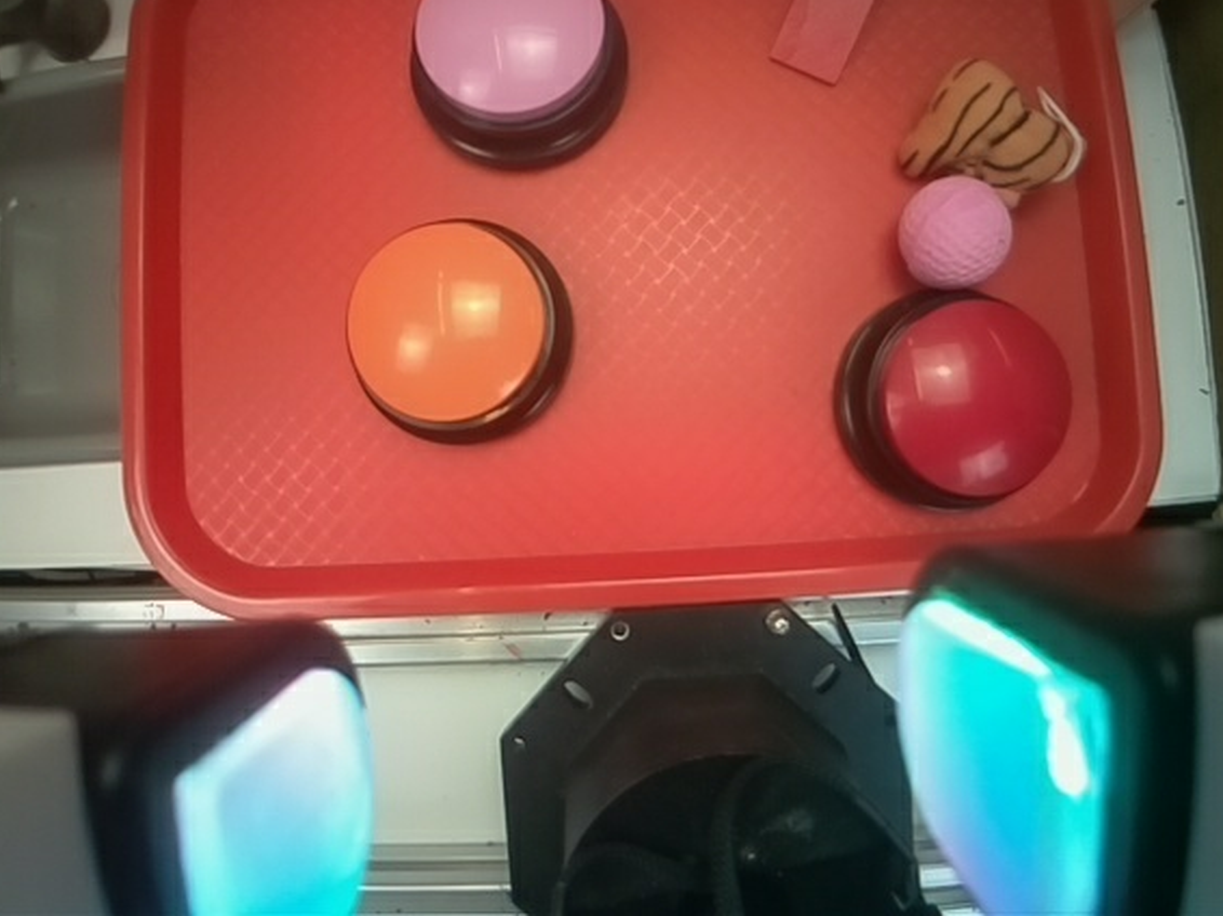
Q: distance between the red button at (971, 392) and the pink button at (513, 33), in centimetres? 21.1 cm
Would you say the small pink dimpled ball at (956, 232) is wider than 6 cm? No
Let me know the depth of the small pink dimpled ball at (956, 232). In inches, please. 10.0 in
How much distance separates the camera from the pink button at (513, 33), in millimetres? 257 mm
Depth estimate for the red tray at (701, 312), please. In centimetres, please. 28.9 cm
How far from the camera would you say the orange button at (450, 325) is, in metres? 0.256 m
